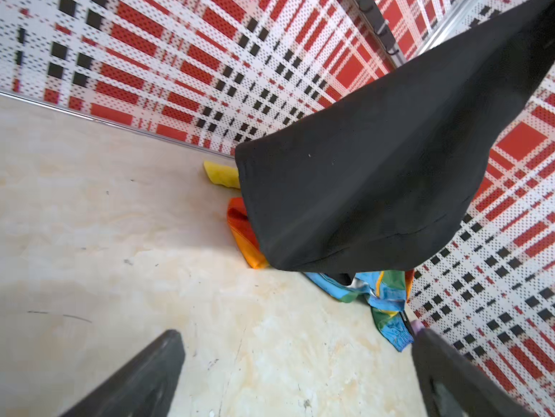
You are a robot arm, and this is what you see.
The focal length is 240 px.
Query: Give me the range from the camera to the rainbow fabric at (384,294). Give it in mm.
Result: 540 mm.
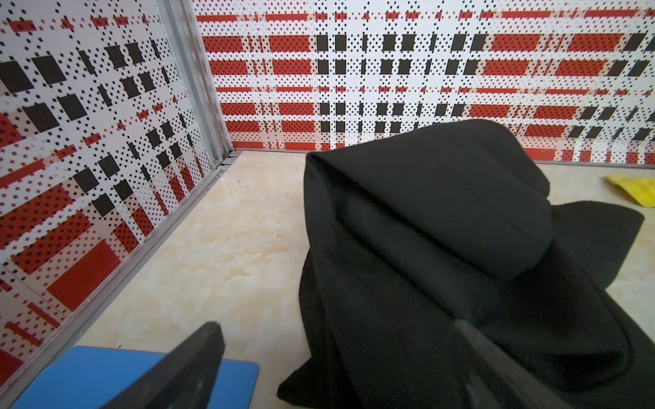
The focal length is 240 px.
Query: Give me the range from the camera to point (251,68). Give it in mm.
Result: 425 mm.
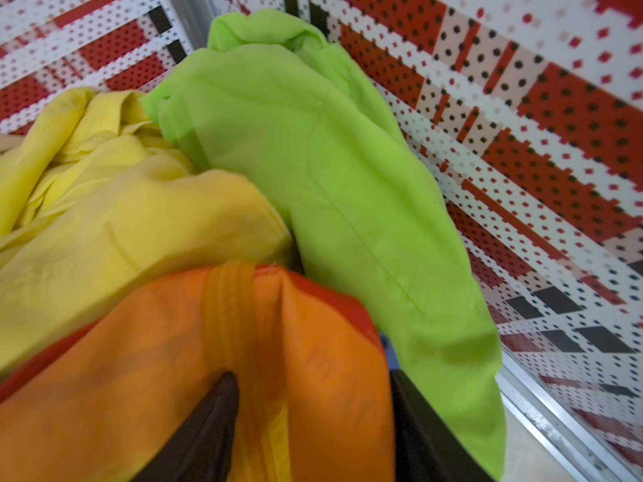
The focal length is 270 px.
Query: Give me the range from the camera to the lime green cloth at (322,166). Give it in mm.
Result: 162 mm.
